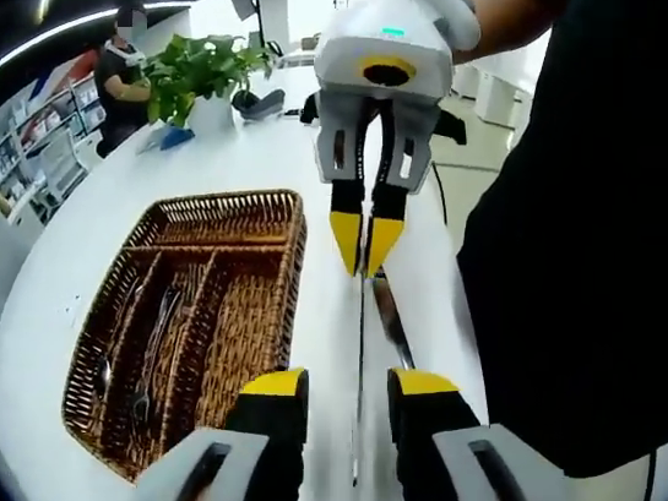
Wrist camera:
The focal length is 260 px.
Question: What is the distance between the camera and the spot at pixel (468, 167)?
(A) 85.3 cm
(B) 39.5 cm
(C) 184.2 cm
Answer: C

Question: How far away from the viewer does the spot at pixel (315, 325) sit?
(A) 47.5 cm
(B) 24.9 cm
Answer: B

Question: Find out if the spot at pixel (445, 233) is farther than 18 cm from the camera
(A) No
(B) Yes
Answer: B

Question: Looking at this photo, is the spot at pixel (132, 268) farther from the camera than the spot at pixel (141, 409)?
(A) Yes
(B) No
Answer: A

Question: distance from the spot at pixel (123, 338) to the spot at pixel (141, 409)?
(A) 7.7 cm
(B) 34.3 cm
(C) 16.2 cm
Answer: A

Question: how far the spot at pixel (315, 325) from the spot at pixel (445, 233)
(A) 38.2 cm
(B) 21.1 cm
(C) 69.1 cm
(D) 11.7 cm
Answer: B

Question: Work out how far the spot at pixel (468, 167) is from the spot at pixel (146, 401).
(A) 227.0 cm
(B) 343.2 cm
Answer: A

